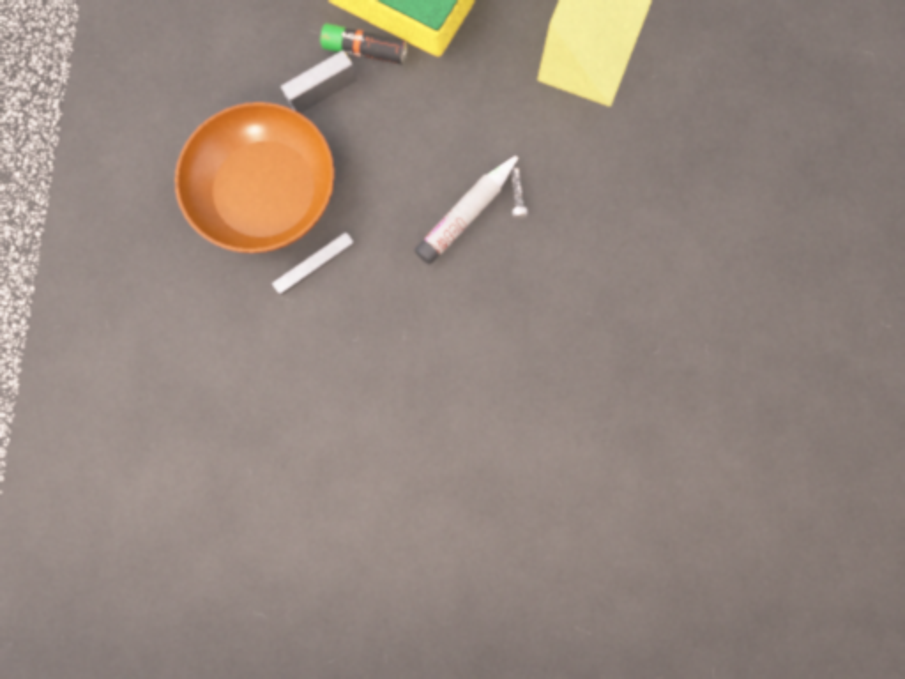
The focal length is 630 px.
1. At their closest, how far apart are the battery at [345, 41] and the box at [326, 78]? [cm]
0.8
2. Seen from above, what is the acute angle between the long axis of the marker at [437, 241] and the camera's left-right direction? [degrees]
48
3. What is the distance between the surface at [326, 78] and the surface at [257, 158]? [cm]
8.0
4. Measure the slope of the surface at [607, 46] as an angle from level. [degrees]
49
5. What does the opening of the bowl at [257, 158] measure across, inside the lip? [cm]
11.1
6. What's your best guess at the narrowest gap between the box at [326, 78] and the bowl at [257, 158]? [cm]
1.1
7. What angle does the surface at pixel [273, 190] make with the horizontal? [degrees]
0
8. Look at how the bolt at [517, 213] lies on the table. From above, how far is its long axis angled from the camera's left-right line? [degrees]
85
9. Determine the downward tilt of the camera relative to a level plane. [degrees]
80
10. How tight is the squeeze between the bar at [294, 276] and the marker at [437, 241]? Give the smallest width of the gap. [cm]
4.7
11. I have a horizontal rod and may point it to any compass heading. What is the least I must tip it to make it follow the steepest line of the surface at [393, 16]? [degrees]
88
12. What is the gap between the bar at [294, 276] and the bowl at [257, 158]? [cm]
1.7
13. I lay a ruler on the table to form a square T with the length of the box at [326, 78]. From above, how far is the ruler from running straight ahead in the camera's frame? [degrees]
33
